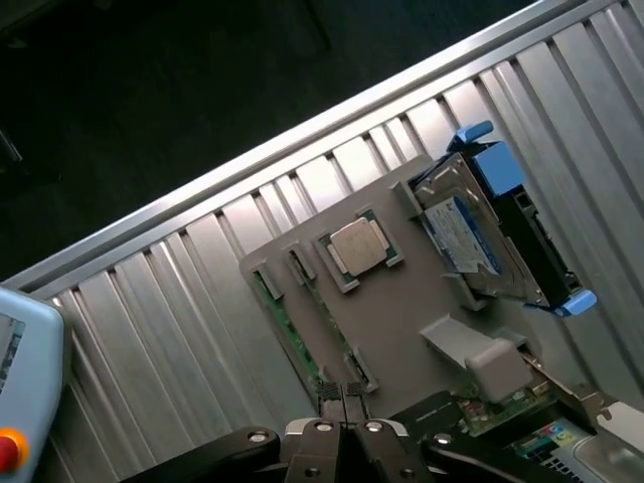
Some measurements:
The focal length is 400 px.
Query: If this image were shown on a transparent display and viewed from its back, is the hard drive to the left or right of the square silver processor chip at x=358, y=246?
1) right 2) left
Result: 2) left
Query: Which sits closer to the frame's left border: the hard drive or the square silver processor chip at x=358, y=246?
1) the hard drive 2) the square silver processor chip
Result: 2) the square silver processor chip
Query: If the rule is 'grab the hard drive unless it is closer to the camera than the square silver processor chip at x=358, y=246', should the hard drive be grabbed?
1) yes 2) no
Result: 2) no
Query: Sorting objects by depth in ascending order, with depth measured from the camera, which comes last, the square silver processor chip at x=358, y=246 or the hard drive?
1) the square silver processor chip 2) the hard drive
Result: 1) the square silver processor chip
